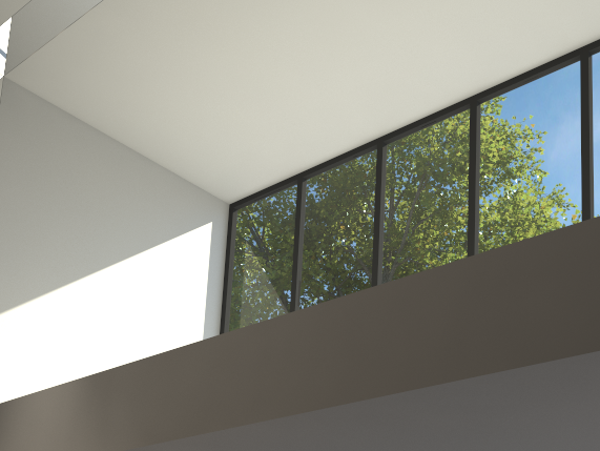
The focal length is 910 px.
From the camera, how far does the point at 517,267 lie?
3465 mm

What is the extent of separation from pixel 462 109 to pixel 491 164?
0.60 metres

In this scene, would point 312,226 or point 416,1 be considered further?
point 312,226

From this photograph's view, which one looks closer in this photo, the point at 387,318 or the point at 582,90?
the point at 387,318

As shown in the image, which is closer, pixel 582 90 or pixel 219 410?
pixel 219 410

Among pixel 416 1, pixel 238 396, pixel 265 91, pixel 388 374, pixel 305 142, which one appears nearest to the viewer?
pixel 388 374

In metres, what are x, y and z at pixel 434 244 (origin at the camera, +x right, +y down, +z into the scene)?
(1.00, 0.14, 6.95)

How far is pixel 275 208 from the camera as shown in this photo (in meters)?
8.39

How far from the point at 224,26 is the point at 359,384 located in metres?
3.65

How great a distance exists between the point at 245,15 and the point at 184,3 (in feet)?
1.32

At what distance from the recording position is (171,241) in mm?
8166

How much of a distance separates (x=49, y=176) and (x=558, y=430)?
189 inches

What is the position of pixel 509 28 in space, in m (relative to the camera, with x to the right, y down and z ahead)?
(1.39, -1.25, 6.61)

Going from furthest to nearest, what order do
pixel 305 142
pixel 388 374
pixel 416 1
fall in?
pixel 305 142
pixel 416 1
pixel 388 374

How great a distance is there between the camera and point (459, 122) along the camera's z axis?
23.8 feet

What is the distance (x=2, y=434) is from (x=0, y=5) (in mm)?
2889

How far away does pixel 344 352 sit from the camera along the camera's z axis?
3901 mm

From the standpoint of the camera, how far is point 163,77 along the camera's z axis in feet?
23.9

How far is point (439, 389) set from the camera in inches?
139

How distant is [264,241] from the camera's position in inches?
329

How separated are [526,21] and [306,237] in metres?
2.45

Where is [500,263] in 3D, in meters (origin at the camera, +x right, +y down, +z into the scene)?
(0.76, 0.14, 3.53)

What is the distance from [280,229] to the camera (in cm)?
825
